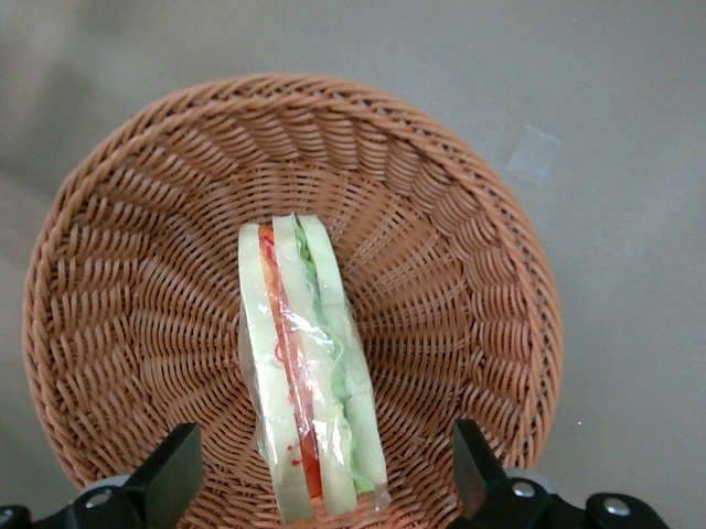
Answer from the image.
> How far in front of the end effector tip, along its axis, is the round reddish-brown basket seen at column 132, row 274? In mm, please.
roughly 117 millimetres
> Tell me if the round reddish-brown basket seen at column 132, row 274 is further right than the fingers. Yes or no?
no
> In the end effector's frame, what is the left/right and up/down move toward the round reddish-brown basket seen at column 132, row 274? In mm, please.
left: 130 millimetres; up: 31 millimetres
